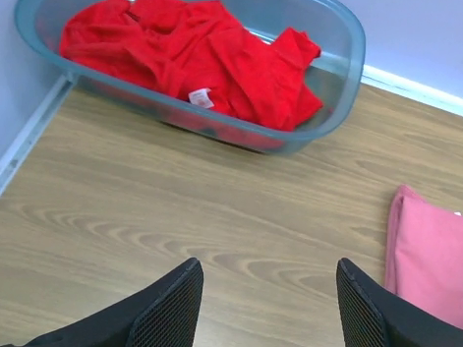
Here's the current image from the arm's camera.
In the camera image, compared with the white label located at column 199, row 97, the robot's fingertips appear lower.
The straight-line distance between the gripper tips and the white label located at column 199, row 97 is 33.6 cm.
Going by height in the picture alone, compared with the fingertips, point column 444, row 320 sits lower.
